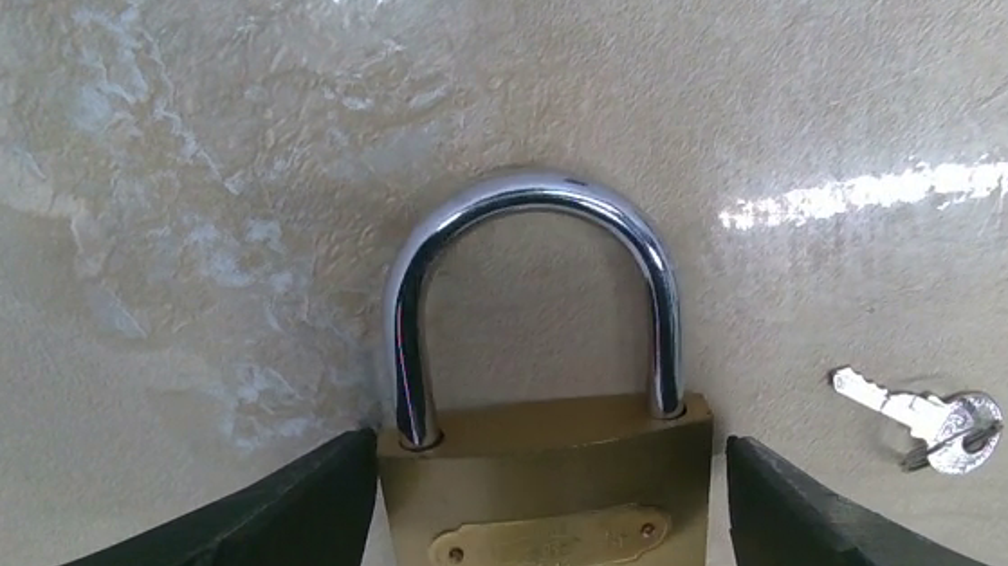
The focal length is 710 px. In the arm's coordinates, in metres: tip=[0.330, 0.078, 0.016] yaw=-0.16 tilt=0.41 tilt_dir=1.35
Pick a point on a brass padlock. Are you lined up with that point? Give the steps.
Brass padlock: pixel (541, 527)
Where the gripper would land: (549, 449)
Offset right in the picture ≈ -0.002 m
Offset up in the picture ≈ -0.009 m
Picture right, in the arm's axes = (cos(yaw), sin(yaw)) = (cos(-0.16), sin(-0.16)) = (0.987, -0.159)
Picture up, in the arm's axes = (-sin(yaw), cos(yaw)) = (0.159, 0.987)
Move = offset right · picture right + offset up · picture up = -0.002 · (0.987, -0.159) + (-0.009) · (0.159, 0.987) = (-0.003, -0.009) m
New position = tip + move = (0.330, 0.078) + (-0.003, -0.009) = (0.327, 0.069) m
Length of the move = √((-0.003)² + (-0.009)²) = 0.009 m
Lined up (within 0.02 m)? 0.009 < 0.02, so yes
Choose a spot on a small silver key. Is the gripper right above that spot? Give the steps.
Small silver key: pixel (929, 419)
Where the gripper would land: (549, 449)
Offset right in the picture ≈ 0.085 m
Offset up in the picture ≈ 0.003 m
Picture right, in the arm's axes = (cos(yaw), sin(yaw)) = (cos(-0.16), sin(-0.16)) = (0.987, -0.159)
Picture up, in the arm's axes = (-sin(yaw), cos(yaw)) = (0.159, 0.987)
Move = offset right · picture right + offset up · picture up = 0.085 · (0.987, -0.159) + 0.003 · (0.159, 0.987) = (0.084, -0.011) m
New position = tip + move = (0.330, 0.078) + (0.084, -0.011) = (0.414, 0.067) m
Length of the move = √(0.084² + (-0.011)²) = 0.085 m
Lined up (within 0.02 m)? 0.085 ≥ 0.02, so no
